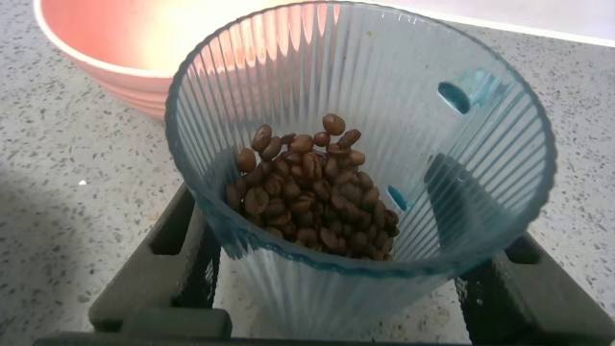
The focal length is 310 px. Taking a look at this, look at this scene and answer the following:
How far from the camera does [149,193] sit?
0.175 m

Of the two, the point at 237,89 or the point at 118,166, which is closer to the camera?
the point at 237,89

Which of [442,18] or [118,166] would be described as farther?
[442,18]

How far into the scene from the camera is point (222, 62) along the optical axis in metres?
0.101

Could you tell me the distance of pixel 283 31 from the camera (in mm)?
112

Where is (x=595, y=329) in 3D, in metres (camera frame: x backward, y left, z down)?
(-0.063, -0.059, 0.031)

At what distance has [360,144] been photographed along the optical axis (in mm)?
144

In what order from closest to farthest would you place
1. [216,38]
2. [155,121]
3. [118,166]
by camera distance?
[216,38] → [118,166] → [155,121]

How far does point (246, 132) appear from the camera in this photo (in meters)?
0.122

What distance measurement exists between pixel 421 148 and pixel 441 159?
10 millimetres

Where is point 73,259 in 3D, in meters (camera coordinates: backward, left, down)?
(-0.153, 0.115, 0.041)

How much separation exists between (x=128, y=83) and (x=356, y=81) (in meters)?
0.095

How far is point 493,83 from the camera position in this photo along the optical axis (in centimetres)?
9.9

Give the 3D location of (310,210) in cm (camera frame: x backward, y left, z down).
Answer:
(-11.9, -0.2, 1.3)

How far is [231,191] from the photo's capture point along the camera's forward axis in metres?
0.115

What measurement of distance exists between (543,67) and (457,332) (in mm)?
239

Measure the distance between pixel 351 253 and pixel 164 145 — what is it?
0.137 metres

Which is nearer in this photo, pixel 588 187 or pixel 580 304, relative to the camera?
pixel 580 304

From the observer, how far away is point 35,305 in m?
0.141

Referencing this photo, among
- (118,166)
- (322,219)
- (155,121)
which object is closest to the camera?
(322,219)

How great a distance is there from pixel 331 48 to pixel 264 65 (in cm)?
2.7

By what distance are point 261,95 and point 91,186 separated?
0.123m

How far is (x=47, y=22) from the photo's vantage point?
0.138 metres
